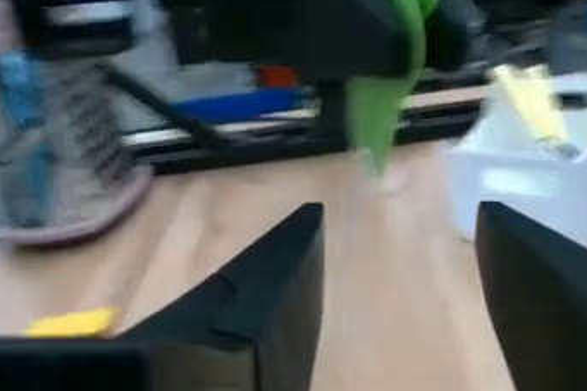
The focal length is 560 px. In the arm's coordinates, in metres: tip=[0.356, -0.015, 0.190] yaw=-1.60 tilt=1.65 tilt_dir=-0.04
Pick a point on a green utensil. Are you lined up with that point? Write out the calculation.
Green utensil: pixel (377, 114)
Spot straight below the gripper: (399, 223)
Gap right in the image ~ -0.002 m
Gap up in the image ~ 0.019 m
Image right, in the arm's axes = (cos(yaw), sin(yaw)) = (cos(-1.60), sin(-1.60)) = (-0.029, -1.000)
Image up, in the arm's axes = (-sin(yaw), cos(yaw)) = (1.000, -0.029)
Move = gap right * image right + gap up * image up = -0.002 * (-0.029, -1.000) + 0.019 * (1.000, -0.029) = (0.019, 0.001) m
Target = tip + move = (0.356, -0.015) + (0.019, 0.001) = (0.375, -0.014) m
Length of the move = sqrt(0.019**2 + 0.001**2) = 0.019 m
Lined up (within 0.02 m)? 0.019 < 0.02, so yes
